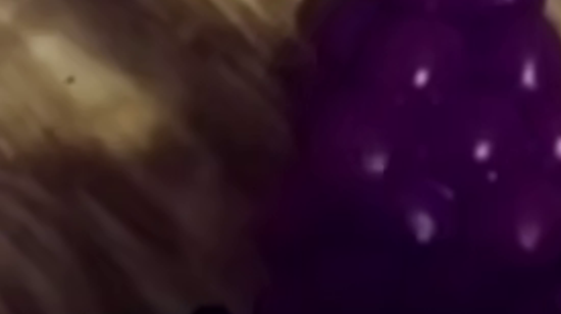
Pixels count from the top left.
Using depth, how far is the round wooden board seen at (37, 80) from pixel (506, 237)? They're about 11.1 cm apart.
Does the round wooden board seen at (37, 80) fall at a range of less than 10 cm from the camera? no
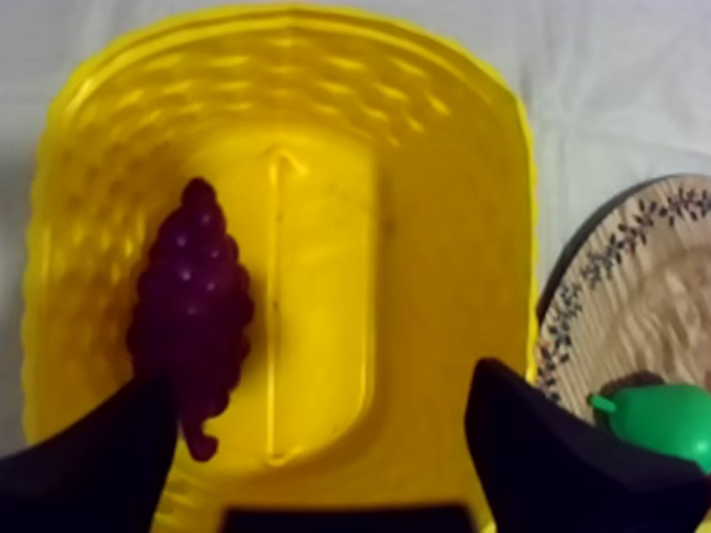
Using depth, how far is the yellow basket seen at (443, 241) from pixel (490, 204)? They're about 4.1 cm apart.
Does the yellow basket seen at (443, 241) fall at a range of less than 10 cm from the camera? no
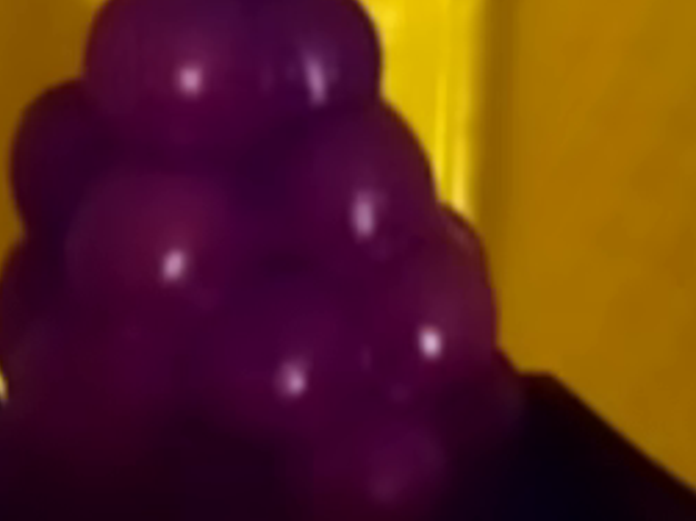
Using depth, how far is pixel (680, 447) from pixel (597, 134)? They're about 7.3 cm apart.
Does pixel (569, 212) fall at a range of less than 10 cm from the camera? no
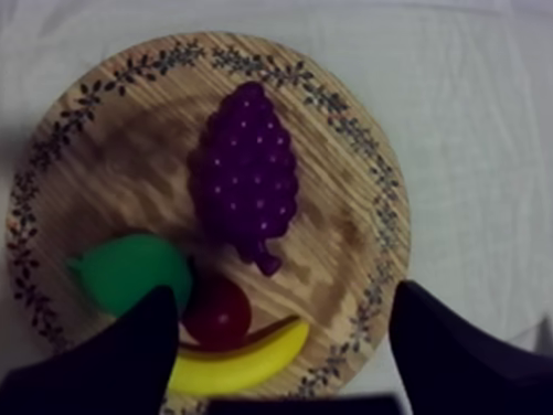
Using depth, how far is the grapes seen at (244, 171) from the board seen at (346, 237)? They're about 11.3 cm apart.
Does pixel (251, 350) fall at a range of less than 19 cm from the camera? no
